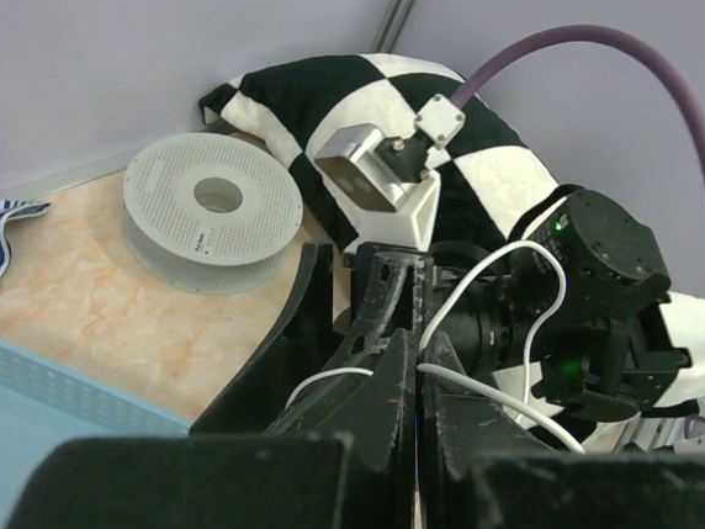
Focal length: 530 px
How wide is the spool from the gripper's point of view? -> The physical width of the spool comes out to 19.3 centimeters.
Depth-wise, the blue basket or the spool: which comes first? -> Of the blue basket and the spool, the shallower in depth is the blue basket.
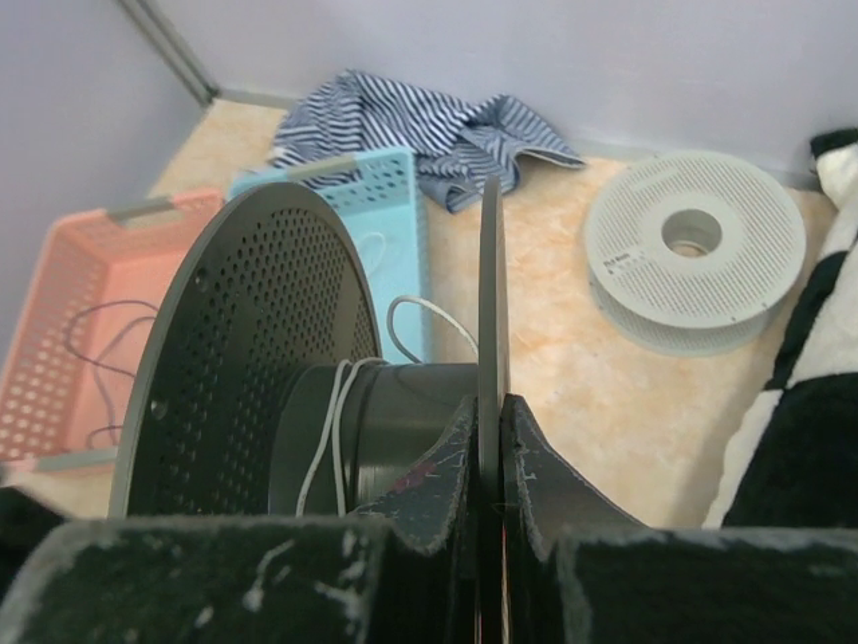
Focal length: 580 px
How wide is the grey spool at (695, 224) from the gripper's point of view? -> The physical width of the grey spool at (695, 224) comes out to 19.2 centimeters.
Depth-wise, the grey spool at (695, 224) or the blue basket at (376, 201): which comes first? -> Of the grey spool at (695, 224) and the blue basket at (376, 201), the shallower in depth is the grey spool.
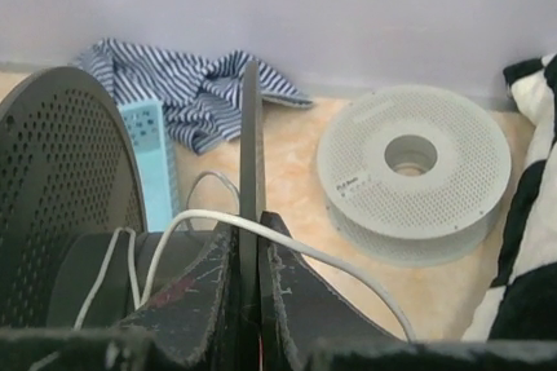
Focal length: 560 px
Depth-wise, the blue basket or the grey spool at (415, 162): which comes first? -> Of the blue basket and the grey spool at (415, 162), the shallower in depth is the grey spool.
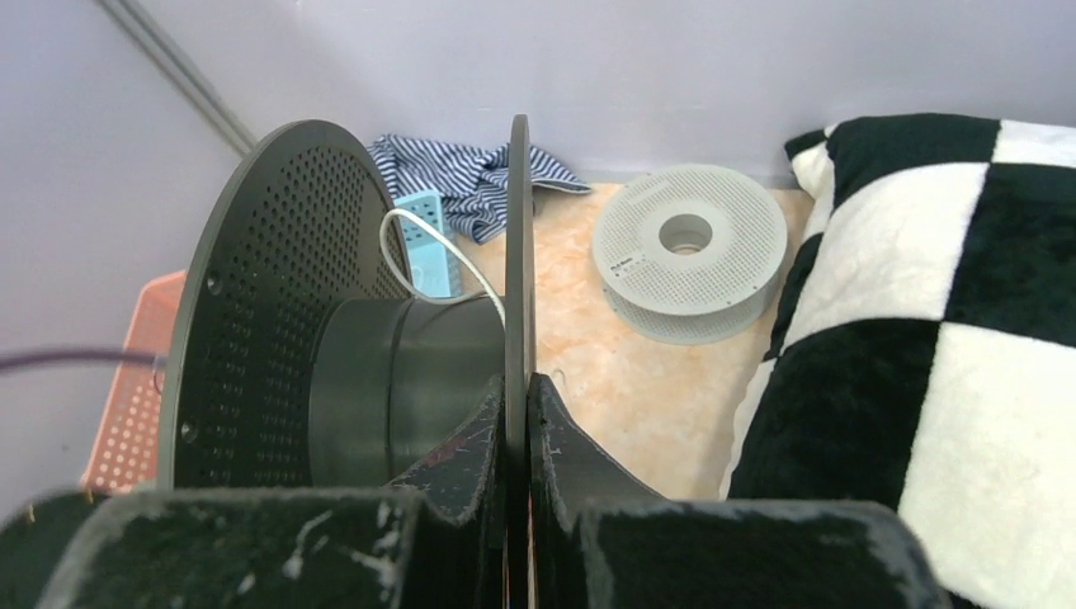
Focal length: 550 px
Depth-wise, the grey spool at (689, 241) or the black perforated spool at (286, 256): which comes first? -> Of the grey spool at (689, 241) and the black perforated spool at (286, 256), the shallower in depth is the black perforated spool.
